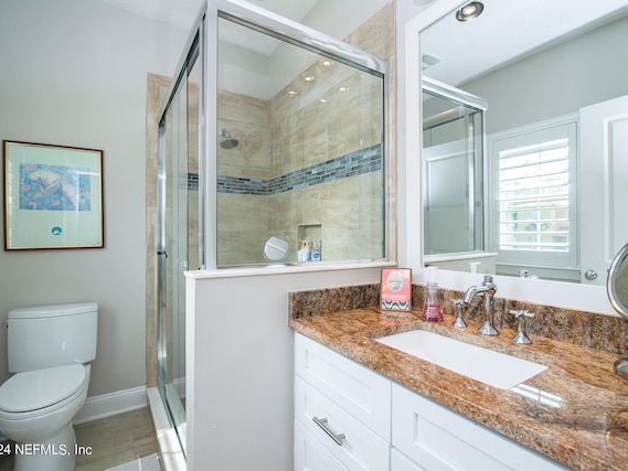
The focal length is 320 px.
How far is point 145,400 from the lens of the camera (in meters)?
2.27

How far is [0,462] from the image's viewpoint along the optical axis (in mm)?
1740

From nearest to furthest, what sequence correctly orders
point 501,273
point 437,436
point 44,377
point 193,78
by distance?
point 437,436 → point 501,273 → point 193,78 → point 44,377

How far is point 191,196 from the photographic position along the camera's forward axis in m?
1.46

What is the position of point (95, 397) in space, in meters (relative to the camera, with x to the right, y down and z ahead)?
(-1.42, 1.06, 2.14)

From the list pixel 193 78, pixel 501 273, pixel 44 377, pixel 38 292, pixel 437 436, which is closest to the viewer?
pixel 437 436

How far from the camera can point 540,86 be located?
40.5 inches

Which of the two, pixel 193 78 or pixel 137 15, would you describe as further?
pixel 137 15

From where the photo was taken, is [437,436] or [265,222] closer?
[437,436]

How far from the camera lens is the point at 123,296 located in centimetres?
223

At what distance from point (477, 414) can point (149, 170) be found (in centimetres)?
237

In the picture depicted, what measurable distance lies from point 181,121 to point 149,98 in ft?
2.58

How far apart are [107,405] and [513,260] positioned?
2530 mm

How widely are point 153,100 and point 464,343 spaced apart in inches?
95.4

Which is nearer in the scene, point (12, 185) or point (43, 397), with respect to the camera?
point (43, 397)

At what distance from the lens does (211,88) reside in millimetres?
1194

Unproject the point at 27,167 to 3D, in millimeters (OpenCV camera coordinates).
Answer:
(-1699, -406, 1966)

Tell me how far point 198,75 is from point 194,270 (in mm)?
772

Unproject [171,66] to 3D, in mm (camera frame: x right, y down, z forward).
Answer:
(-1026, -1221, 2364)

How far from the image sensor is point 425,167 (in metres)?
1.39

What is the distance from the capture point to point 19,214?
1.94m

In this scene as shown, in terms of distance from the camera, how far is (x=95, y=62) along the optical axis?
2148 mm

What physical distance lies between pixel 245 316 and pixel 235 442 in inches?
17.8
